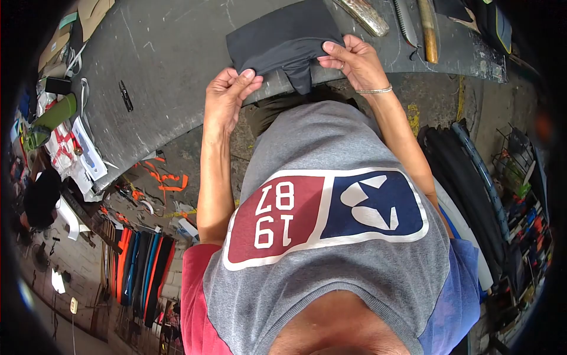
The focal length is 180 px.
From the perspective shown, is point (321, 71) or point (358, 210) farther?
point (321, 71)

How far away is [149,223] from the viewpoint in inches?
94.23

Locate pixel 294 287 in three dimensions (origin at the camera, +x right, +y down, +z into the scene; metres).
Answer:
(0.007, 0.092, 0.146)

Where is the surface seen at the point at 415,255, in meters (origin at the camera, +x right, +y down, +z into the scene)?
(0.130, 0.071, 0.141)

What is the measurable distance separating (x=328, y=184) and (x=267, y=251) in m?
0.11

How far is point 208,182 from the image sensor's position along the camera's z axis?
1.047 ft

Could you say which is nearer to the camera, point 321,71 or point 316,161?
point 316,161

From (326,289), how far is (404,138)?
0.28 m

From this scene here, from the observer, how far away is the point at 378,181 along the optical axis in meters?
0.21

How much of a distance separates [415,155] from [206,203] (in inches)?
16.14

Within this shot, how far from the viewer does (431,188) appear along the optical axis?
278mm

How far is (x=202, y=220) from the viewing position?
33.8 cm

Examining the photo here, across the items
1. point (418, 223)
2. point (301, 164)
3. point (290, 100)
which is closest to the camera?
point (418, 223)

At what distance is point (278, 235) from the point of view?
0.18 metres

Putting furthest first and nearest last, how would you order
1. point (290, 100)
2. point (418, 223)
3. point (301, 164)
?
point (290, 100), point (301, 164), point (418, 223)

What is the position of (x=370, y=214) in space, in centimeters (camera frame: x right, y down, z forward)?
(8.9, 3.1, 17.6)

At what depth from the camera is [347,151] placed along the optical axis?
0.745 ft

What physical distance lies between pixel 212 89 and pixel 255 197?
8.14 inches

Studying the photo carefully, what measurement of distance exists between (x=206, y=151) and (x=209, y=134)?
3.5 centimetres

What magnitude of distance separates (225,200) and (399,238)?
0.31 meters

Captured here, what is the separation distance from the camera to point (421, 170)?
272 millimetres

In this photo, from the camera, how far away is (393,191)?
0.19 metres
